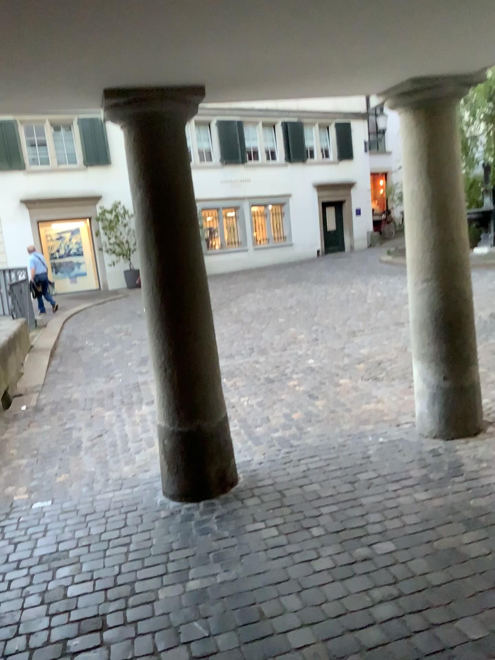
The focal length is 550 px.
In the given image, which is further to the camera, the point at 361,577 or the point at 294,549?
the point at 294,549

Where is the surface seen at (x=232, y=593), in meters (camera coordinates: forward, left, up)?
(2.14, 0.06, -1.06)

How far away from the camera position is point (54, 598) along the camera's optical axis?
7.39ft

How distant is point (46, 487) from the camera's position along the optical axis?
344cm

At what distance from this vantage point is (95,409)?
4.86 metres

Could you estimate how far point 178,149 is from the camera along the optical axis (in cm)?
285

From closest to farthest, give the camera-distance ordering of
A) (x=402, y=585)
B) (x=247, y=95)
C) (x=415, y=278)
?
(x=402, y=585), (x=247, y=95), (x=415, y=278)

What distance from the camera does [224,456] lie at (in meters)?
3.10

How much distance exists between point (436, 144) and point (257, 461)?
220 cm

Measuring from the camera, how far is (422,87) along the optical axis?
3191 millimetres

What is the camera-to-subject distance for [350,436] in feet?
11.9

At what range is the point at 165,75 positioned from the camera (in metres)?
2.58

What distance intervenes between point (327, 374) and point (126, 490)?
229 centimetres

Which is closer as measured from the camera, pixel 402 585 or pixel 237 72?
pixel 402 585

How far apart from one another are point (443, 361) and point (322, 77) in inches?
72.4

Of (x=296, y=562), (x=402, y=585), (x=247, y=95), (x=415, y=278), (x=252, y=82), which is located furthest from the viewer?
(x=415, y=278)

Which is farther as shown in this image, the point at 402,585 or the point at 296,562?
the point at 296,562

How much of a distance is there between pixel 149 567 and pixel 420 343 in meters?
2.13

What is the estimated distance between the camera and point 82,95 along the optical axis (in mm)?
2723

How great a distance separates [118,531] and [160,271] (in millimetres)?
1351

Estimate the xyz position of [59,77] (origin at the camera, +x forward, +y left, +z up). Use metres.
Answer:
(2.43, 0.83, 1.09)

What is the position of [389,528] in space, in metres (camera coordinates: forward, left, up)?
(2.46, -0.65, -0.93)

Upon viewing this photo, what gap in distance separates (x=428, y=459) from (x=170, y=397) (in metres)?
1.51
